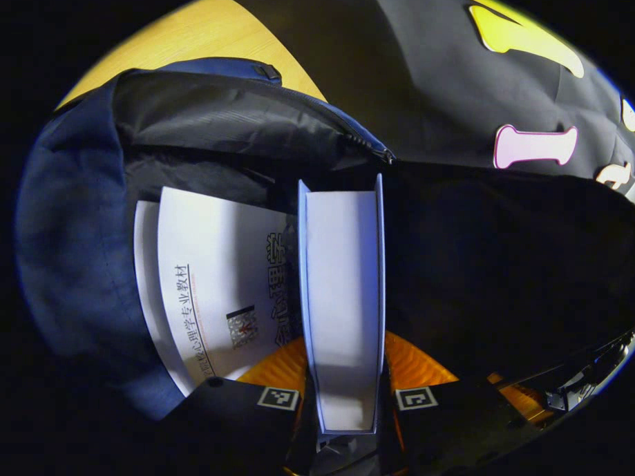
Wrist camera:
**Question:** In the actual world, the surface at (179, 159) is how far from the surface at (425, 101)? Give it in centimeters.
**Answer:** ~42.4 cm

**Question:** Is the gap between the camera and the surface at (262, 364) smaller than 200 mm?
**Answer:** Yes

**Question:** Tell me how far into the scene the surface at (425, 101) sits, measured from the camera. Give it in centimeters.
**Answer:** ~30.6 cm

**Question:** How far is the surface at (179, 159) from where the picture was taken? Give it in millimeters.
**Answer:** ~108 mm

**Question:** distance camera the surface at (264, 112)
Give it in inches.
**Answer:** ~4.0 in

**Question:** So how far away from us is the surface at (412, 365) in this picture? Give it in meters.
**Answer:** ~0.082 m

